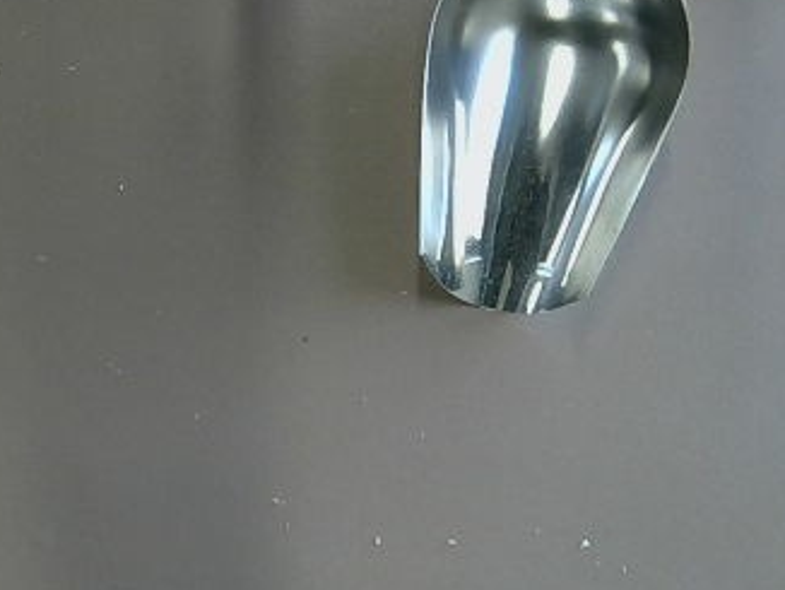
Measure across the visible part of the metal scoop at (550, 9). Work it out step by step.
Physical size ≈ 9.1 cm
Endpoints: (441, 0), (688, 21)
Apparent size = √((688 - 441)² + (21 - 0)²) = 248 px
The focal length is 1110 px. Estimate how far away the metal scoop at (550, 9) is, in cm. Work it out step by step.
Depth = focal length × physical size / apparent size = 1110 × 9.1 / 248 = 40.7 cm
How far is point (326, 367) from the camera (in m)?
0.442
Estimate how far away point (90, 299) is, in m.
0.448
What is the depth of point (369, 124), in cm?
45.0
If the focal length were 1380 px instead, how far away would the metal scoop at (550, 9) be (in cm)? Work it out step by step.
Depth = focal length × physical size / apparent size = 1380 × 9.1 / 248 = 50.6 cm
